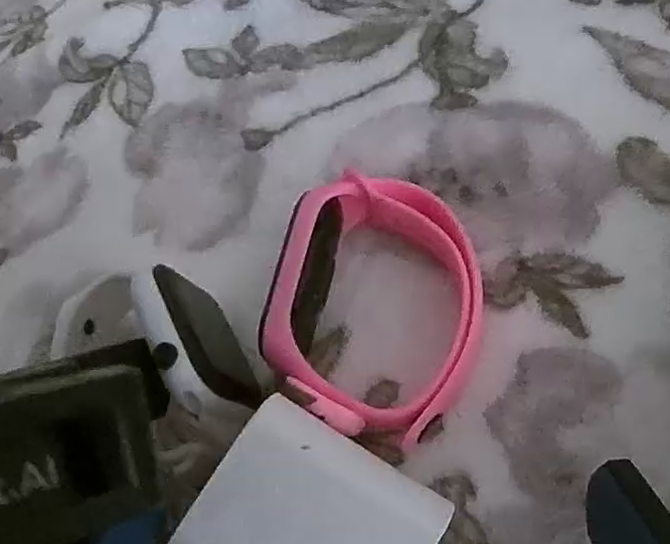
The surface at x=278, y=78 has a depth from the camera of 0.199 m.
Between the surface at x=33, y=113 and the surface at x=82, y=281, the one closer to the camera is the surface at x=82, y=281.
The picture puts the surface at x=106, y=92 at a depth of 0.223 m.
Checking the surface at x=291, y=102 against the surface at x=436, y=255, the farther from the camera turns out to be the surface at x=291, y=102.
The z-distance from the camera to the surface at x=490, y=329 is 0.143 m.
